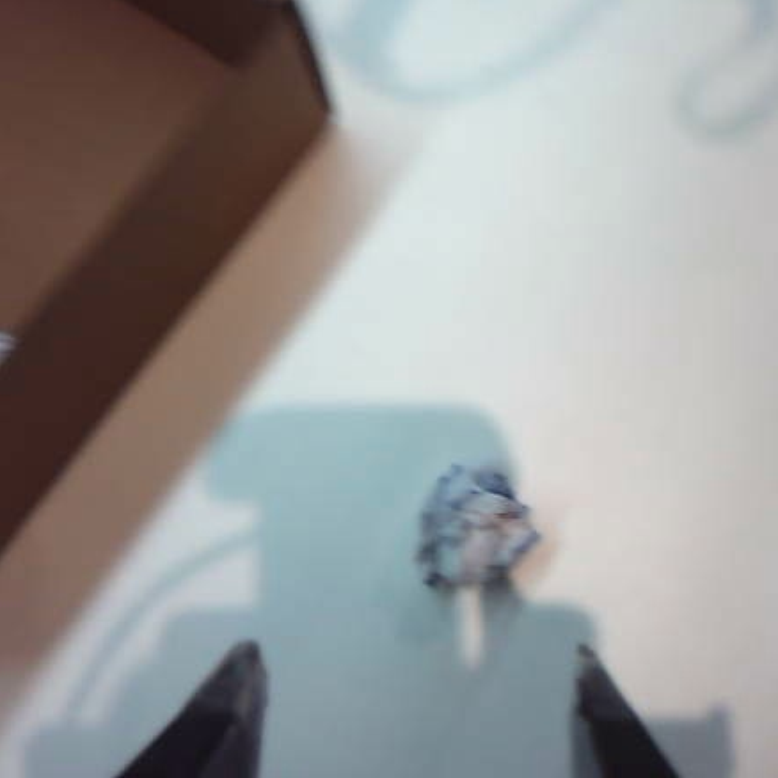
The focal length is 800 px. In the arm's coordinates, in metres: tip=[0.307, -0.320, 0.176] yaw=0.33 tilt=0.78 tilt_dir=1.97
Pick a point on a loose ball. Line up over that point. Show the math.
Loose ball: at (476, 528)
Going straight down, the gripper lands at: (493, 617)
Gap right in the picture ≈ -0.003 m
Gap up in the picture ≈ 0.023 m
Picture right, in the arm's axes = (cos(yaw), sin(yaw)) = (cos(0.33), sin(0.33)) = (0.946, 0.324)
Picture up, in the arm's axes = (-sin(yaw), cos(yaw)) = (-0.324, 0.946)
Move = gap right × picture right + gap up × picture up = -0.003 × (0.946, 0.324) + 0.023 × (-0.324, 0.946) = (-0.010, 0.021) m
Goal = tip + move = (0.307, -0.320) + (-0.010, 0.021) = (0.297, -0.299) m
Distance to move = √((-0.010)² + 0.021²) = 0.023 m
Already lined up (within 0.02 m)? 0.023 ≥ 0.02, so no
